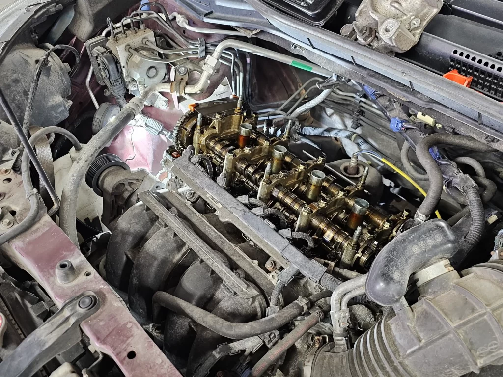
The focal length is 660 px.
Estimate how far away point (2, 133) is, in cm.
119.4
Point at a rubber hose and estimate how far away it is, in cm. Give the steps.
Pixel: (228, 326)
Edges: (153, 300), (299, 315)
Span in the image = √((299 − 153)² + (315 − 300)²) = 147 px
Actual span ≈ 22.3 cm
Distance from the camera = focal length × actual span / span in the image = 660 × 22.3 / 147 = 100.1 cm
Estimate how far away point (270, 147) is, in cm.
121.8
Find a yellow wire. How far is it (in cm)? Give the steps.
Pixel: (408, 179)
Edges: (380, 157), (441, 217)
Span in the image = √((441 − 380)² + (217 − 157)²) = 86 px
Actual span ≈ 16.5 cm
Distance from the camera = focal length × actual span / span in the image = 660 × 16.5 / 86 = 126.6 cm
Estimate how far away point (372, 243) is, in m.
1.057
